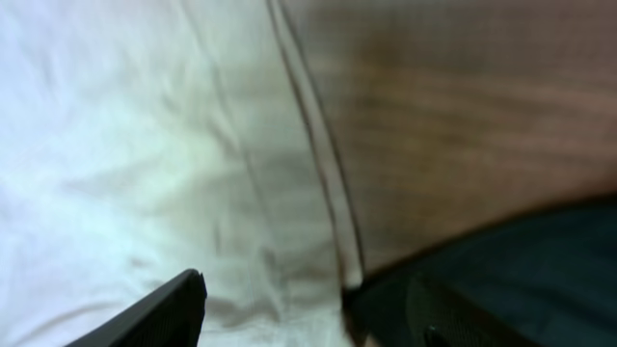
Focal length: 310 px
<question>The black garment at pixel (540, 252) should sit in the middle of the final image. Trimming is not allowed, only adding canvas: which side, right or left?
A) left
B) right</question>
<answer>B</answer>
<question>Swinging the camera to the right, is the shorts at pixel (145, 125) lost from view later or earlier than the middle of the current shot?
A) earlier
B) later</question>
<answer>A</answer>
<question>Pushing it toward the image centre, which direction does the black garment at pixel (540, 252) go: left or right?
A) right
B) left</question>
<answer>B</answer>
